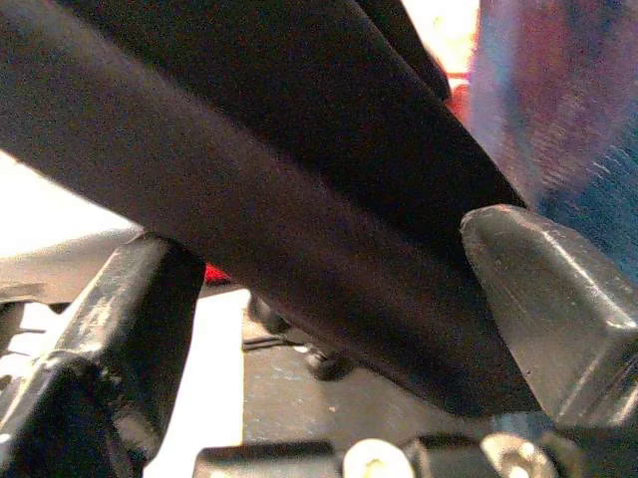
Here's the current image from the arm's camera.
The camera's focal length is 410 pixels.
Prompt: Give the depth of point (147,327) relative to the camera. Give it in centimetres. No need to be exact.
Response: 6

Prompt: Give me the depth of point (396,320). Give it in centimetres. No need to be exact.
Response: 11

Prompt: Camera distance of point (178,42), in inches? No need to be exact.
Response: 3

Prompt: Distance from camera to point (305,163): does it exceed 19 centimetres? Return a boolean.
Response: False

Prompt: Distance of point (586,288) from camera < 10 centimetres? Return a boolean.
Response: True

